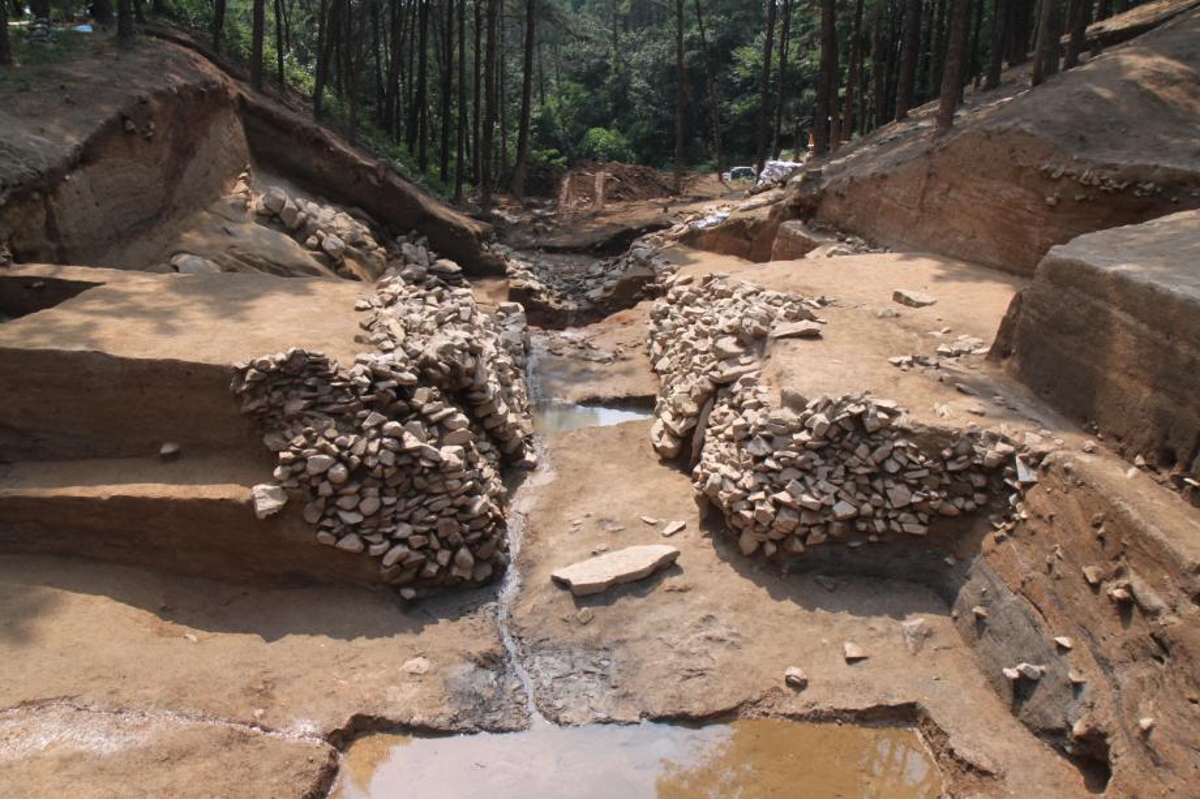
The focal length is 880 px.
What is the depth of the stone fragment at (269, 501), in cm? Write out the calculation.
Edge pixels: (251, 499), (288, 499)
Real size ≈ 27.9 cm
Size in the image = 288 - 251 = 37 px
Distance from the camera = focal length × real size / size in the image = 880 × 27.9 / 37 = 663.6 cm
